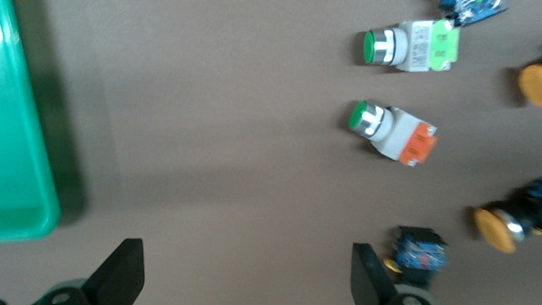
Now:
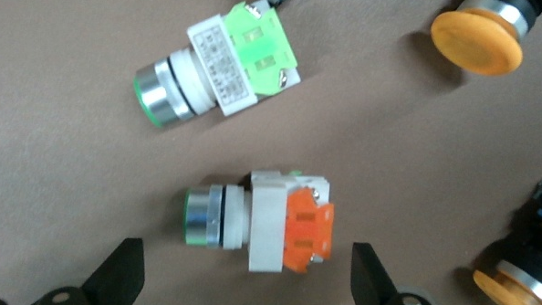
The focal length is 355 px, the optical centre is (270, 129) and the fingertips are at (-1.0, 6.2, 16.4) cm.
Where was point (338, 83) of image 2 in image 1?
[460, 78]
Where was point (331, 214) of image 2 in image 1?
[434, 142]
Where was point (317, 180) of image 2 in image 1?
[429, 123]
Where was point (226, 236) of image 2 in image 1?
[377, 133]
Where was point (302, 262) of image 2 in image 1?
[407, 160]
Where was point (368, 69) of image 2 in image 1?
[478, 77]
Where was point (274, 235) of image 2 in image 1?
[401, 141]
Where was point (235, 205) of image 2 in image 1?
[388, 118]
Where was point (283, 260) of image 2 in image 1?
[400, 155]
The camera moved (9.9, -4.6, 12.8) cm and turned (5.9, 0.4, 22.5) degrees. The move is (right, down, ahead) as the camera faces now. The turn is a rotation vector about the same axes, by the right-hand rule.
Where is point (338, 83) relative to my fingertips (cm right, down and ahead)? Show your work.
Match in image 1: (460, 78)
Lens distortion: small
Without the rotation = (460, 78) rotated by (-5.9, -0.4, -22.5) degrees = (427, 48)
Shift in x = 427 − 338 = 89 px
Pixels from centre = 427 − 270 = 157 px
Depth = (focal length × move right − pixels from centre × move ahead) ÷ shift = (355 × 9.9 − 157 × 12.8) ÷ 89 = (3514.5 − 2009.6) ÷ 89 = 1504.9 ÷ 89 = 16.9 cm
Right of the camera = (x − centre x) × depth ÷ focal length = (338 − 270) × 16.9 ÷ 355 = 3.2 cm
Down from the camera = (y − centre y) × depth ÷ focal length = (83 − 129) × 16.9 ÷ 355 = -2.2 cm
Offset = (right, down, depth) − fingertips = (3.2, -2.2, 16.9) − (-1.0, 6.2, 16.4) = (4.2, -8.4, 0.5) cm
Would closing now pinch that exact spot? no
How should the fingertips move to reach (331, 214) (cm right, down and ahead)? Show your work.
Match in image 1: (434, 142)
Lens distortion: small
Without the rotation = (434, 142) rotated by (-5.9, -0.4, -22.5) degrees = (431, 114)
Shift in x = 431 − 331 = 100 px
Pixels from centre = 431 − 270 = 161 px
Depth = (focal length × move right − pixels from centre × move ahead) ÷ shift = (355 × 9.9 − 161 × 12.8) ÷ 100 = (3514.5 − 2060.8) ÷ 100 = 1453.7 ÷ 100 = 14.5 cm
Right of the camera = (x − centre x) × depth ÷ focal length = (331 − 270) × 14.5 ÷ 355 = 2.5 cm
Down from the camera = (y − centre y) × depth ÷ focal length = (214 − 129) × 14.5 ÷ 355 = 3.5 cm
Offset = (right, down, depth) − fingertips = (2.5, 3.5, 14.5) − (-1.0, 6.2, 16.4) = (3.5, -2.7, -1.9) cm
Would closing now pinch that exact spot? no
